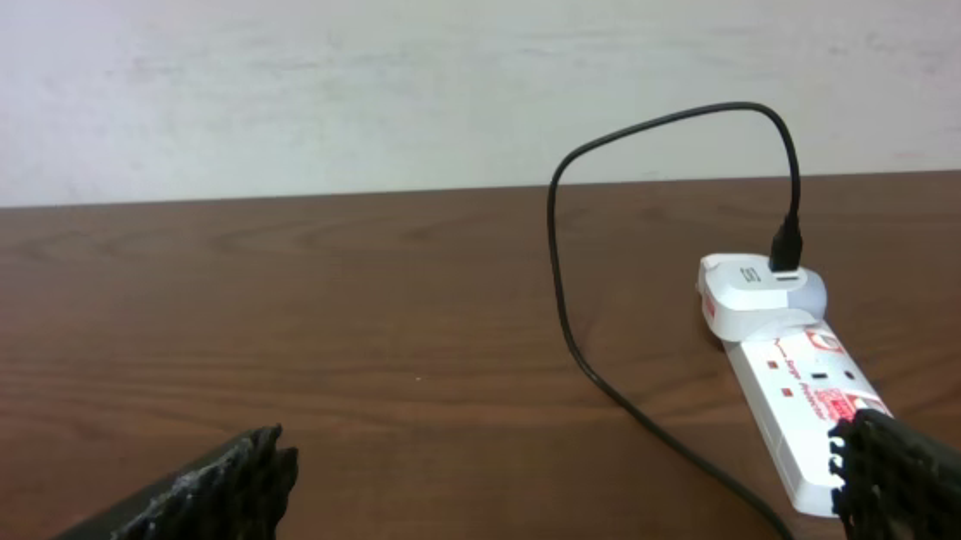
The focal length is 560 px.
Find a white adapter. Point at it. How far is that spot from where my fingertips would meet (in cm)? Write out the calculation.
Where the fingertips would meet: at (545, 473), depth ≈ 9.5 cm
White adapter: at (806, 389), depth ≈ 29.3 cm
Ahead = object depth - fingertip depth = 29.3 - 9.5 = 19.8 cm
Right of the fingertips ≈ 13.7 cm
Down from the fingertips ≈ 2.9 cm
Total distance = sqrt(ahead^2 + right^2 + down^2) = sqrt(19.8^2 + 13.7^2 + 2.9^2) = 24.3 cm
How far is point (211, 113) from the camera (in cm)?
57.6
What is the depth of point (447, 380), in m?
0.355
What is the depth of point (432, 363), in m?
0.369
